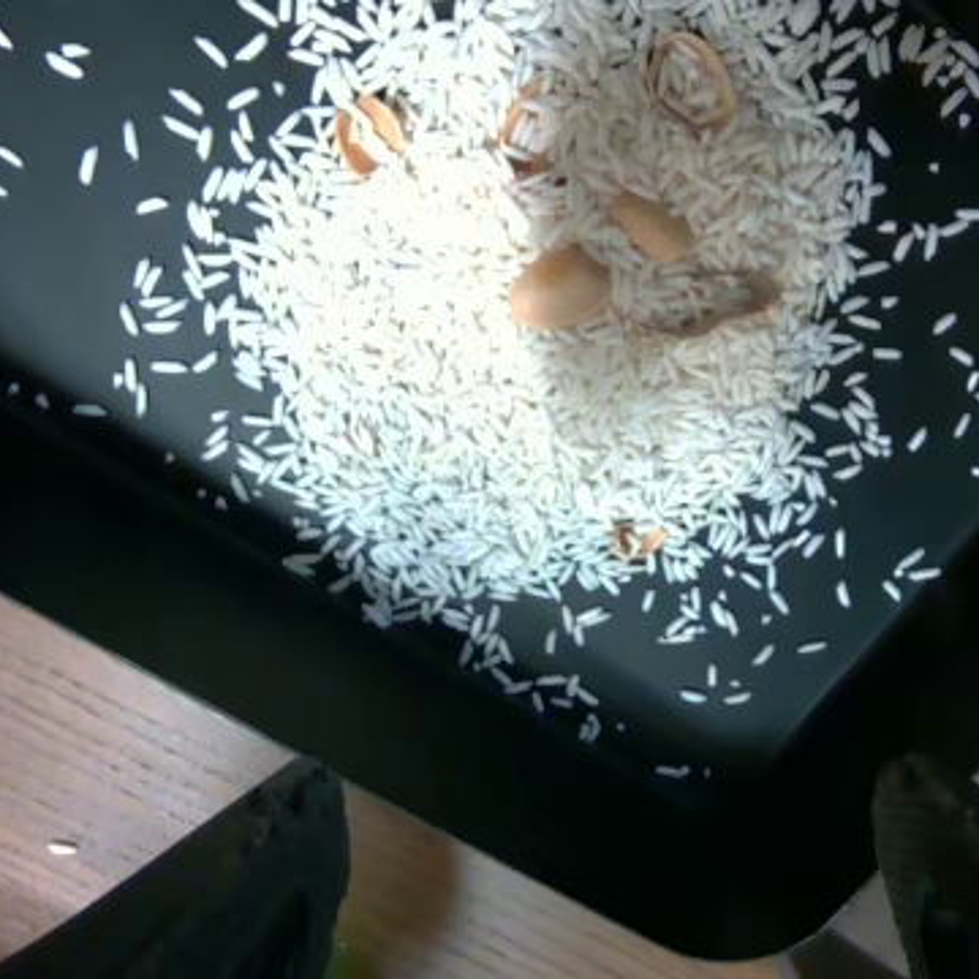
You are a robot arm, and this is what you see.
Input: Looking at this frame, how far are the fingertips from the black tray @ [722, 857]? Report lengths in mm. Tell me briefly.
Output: Approximately 127 millimeters.
